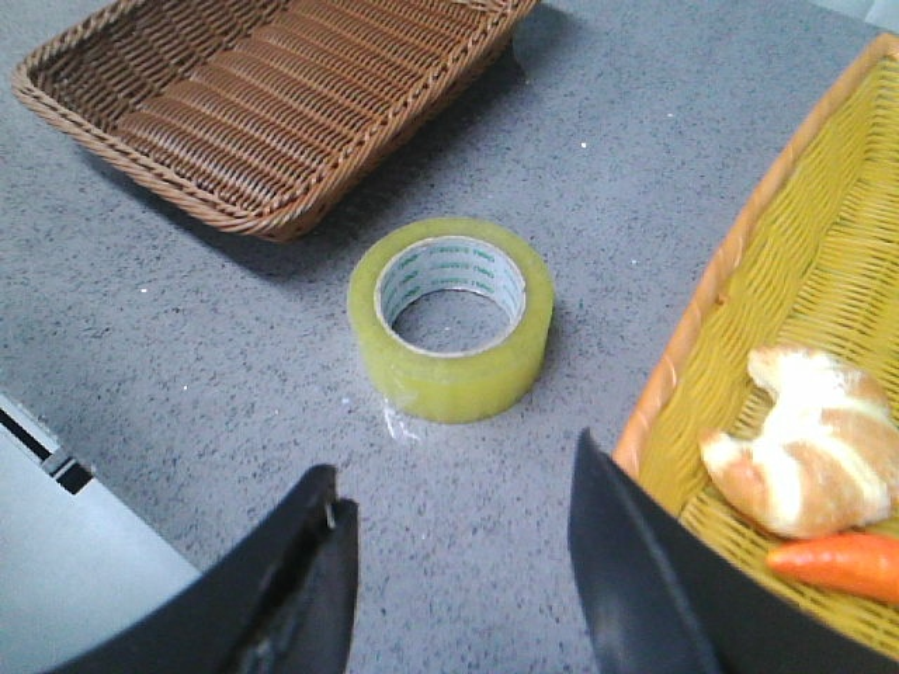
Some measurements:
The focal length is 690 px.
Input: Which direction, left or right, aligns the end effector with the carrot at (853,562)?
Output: right
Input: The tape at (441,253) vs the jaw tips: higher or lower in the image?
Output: higher
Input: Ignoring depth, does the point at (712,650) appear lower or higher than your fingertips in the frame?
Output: lower
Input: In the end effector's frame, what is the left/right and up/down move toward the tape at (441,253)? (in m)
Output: left by 0.007, then down by 0.034
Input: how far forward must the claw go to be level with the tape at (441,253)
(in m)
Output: 0.293
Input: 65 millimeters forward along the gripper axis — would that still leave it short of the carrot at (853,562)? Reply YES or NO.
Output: YES
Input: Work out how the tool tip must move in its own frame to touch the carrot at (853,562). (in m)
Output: right by 0.168, then down by 0.127, then forward by 0.143
